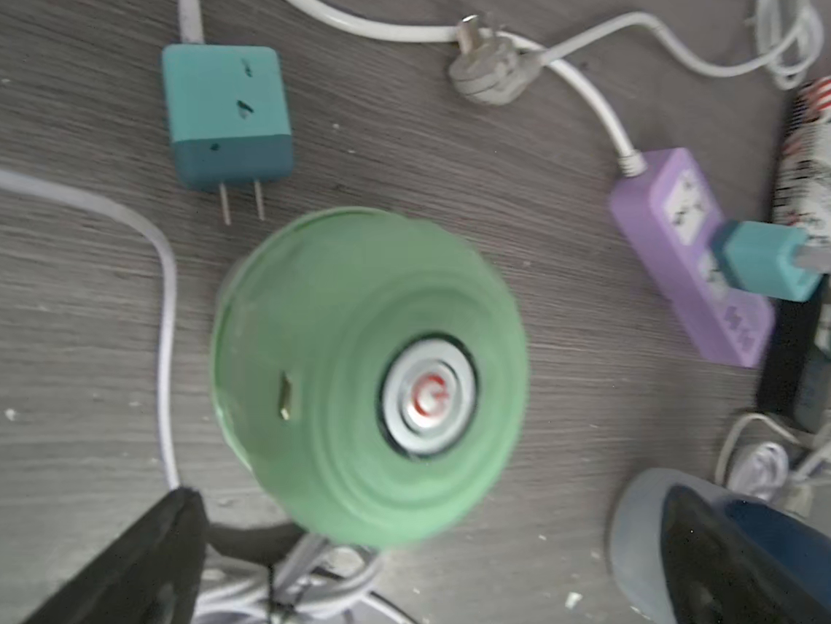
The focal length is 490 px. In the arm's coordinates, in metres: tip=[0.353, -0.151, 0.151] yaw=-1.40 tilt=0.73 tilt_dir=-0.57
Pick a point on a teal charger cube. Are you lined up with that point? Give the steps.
Teal charger cube: pixel (226, 95)
Spot straight below the gripper: (381, 484)
Offset right in the picture ≈ -0.021 m
Offset up in the picture ≈ 0.103 m
Picture right, in the arm's axes = (cos(yaw), sin(yaw)) = (cos(-1.40), sin(-1.40)) = (0.170, -0.985)
Picture up, in the arm's axes = (-sin(yaw), cos(yaw)) = (0.985, 0.170)
Move = offset right · picture right + offset up · picture up = -0.021 · (0.170, -0.985) + 0.103 · (0.985, 0.170) = (0.098, 0.038) m
New position = tip + move = (0.353, -0.151) + (0.098, 0.038) = (0.451, -0.113) m
Length of the move = √(0.098² + 0.038²) = 0.105 m
Lined up (within 0.02 m)? 0.105 ≥ 0.02, so no
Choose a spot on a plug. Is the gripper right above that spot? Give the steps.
Plug: pixel (488, 74)
Spot straight below the gripper: (381, 484)
Offset right in the picture ≈ 0.096 m
Offset up in the picture ≈ 0.132 m
Picture right, in the arm's axes = (cos(yaw), sin(yaw)) = (cos(-1.40), sin(-1.40)) = (0.170, -0.985)
Picture up, in the arm's axes = (-sin(yaw), cos(yaw)) = (0.985, 0.170)
Move = offset right · picture right + offset up · picture up = 0.096 · (0.170, -0.985) + 0.132 · (0.985, 0.170) = (0.146, -0.072) m
New position = tip + move = (0.353, -0.151) + (0.146, -0.072) = (0.499, -0.223) m
Length of the move = √(0.146² + (-0.072)²) = 0.163 m
Lined up (within 0.02 m)? 0.163 ≥ 0.02, so no
